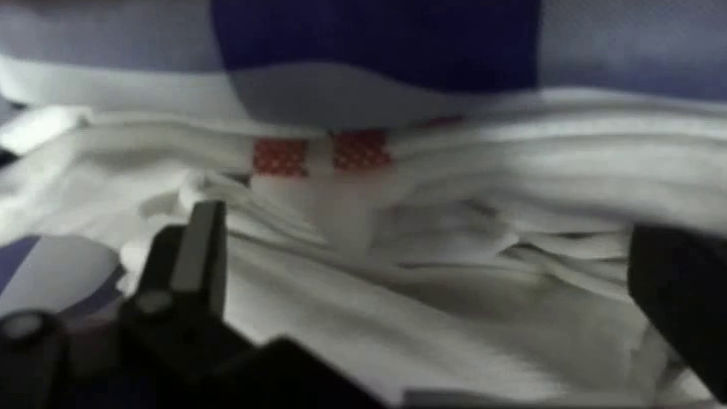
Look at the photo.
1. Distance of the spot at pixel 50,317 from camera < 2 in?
no
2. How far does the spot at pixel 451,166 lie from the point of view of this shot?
about 12.1 cm
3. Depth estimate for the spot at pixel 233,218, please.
about 14.9 cm
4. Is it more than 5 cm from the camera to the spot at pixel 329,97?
yes
